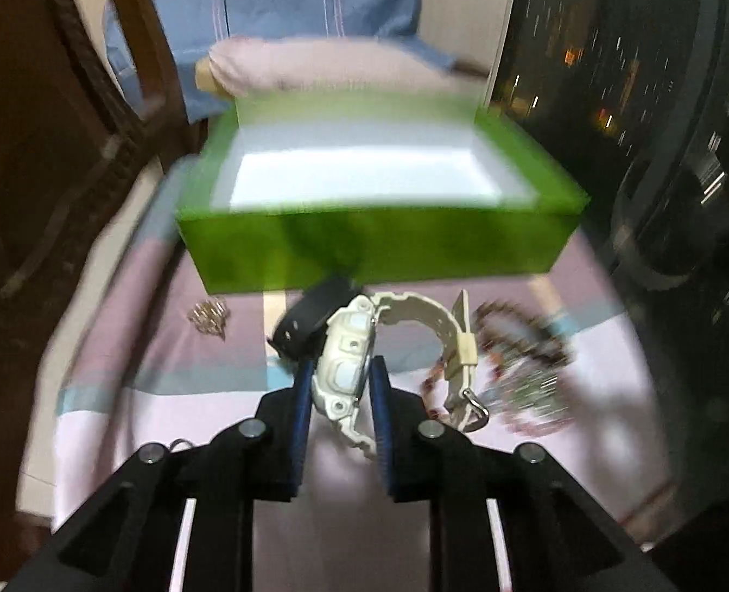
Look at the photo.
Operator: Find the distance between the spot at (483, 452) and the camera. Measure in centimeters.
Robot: ~7.8 cm
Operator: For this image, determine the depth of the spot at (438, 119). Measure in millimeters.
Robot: ~333 mm
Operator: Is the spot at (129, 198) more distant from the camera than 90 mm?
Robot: yes
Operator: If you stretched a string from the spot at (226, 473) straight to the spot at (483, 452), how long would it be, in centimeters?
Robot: ~6.3 cm
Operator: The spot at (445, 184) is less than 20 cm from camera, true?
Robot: no
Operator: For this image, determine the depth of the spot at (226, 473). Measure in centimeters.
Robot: ~6.0 cm
